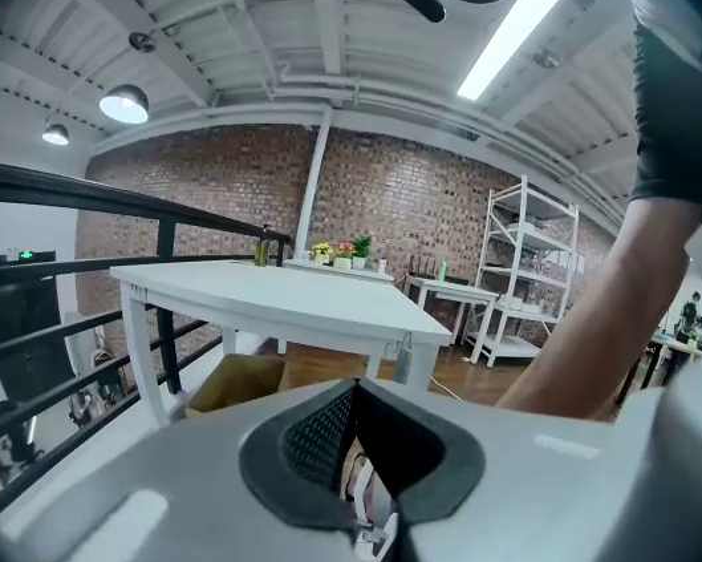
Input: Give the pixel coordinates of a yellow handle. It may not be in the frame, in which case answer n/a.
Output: n/a
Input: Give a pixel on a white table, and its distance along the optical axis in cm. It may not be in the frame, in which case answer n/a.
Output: (270, 298), 33 centimetres
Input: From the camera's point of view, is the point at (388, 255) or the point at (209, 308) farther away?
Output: The point at (388, 255).
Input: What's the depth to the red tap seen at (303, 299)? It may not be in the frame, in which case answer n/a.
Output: n/a
